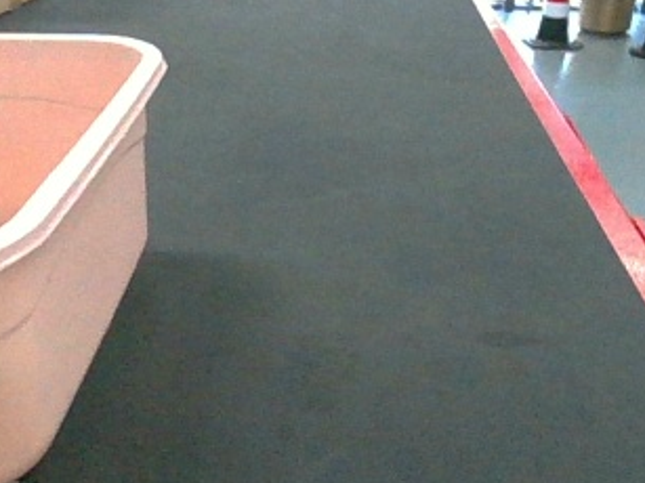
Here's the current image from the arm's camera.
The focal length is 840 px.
[INFO] the spot at 47,381 range from camera: 388 millimeters.
[INFO] distance camera to the spot at 452,259: 634 millimeters.
[INFO] the spot at 404,271 depth: 615 millimeters.
[INFO] the spot at 181,311 to the spot at 211,148 straight line: 313 millimeters.
[INFO] depth gap the spot at 211,148 vs the spot at 55,87: 253 millimeters.
[INFO] measured depth of the spot at 181,311: 558 millimeters.
